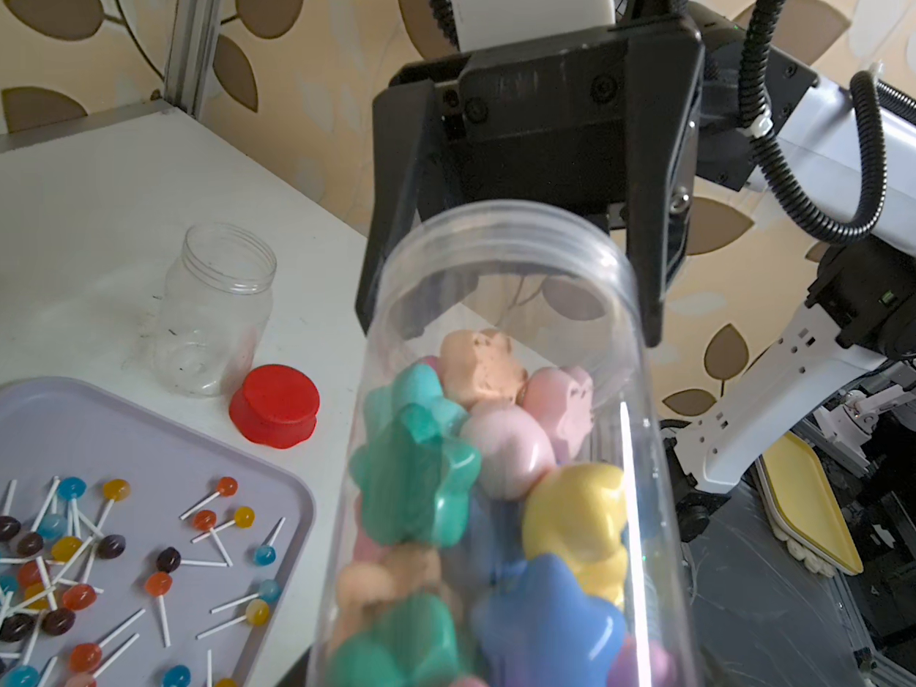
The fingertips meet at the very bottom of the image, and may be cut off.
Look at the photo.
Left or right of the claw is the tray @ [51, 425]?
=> Left
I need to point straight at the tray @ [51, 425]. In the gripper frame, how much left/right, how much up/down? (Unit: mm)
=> Left by 323 mm and down by 88 mm
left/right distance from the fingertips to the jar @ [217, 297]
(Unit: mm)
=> Left by 216 mm
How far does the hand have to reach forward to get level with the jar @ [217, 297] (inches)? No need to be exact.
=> Approx. 11 in
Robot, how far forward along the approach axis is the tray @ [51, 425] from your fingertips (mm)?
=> Approx. 235 mm
